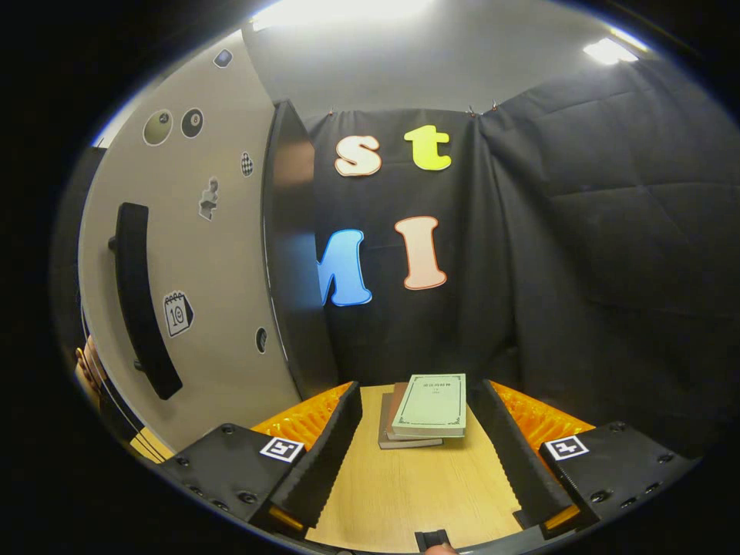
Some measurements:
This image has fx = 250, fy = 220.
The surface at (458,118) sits 85.4 cm from the camera.
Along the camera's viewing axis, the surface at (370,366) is 89.9 cm out.
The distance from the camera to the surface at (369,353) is 90.2 cm.
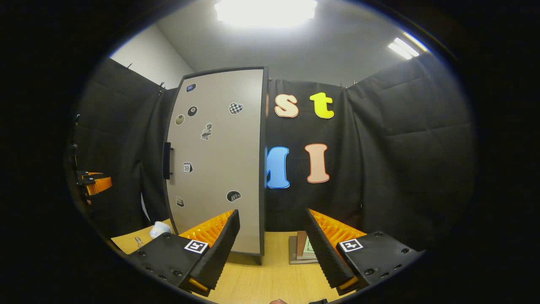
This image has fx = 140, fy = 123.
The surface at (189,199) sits 39.3 cm from the camera.
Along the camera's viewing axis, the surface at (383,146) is 69.1 cm out.
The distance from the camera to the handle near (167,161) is 35.9 cm.
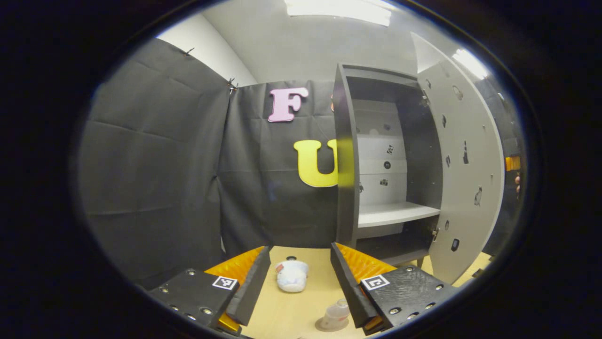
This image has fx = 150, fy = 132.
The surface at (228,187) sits 92.9 cm from the camera.
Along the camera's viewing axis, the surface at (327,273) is 54.5 cm out.
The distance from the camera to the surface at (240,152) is 95.6 cm.
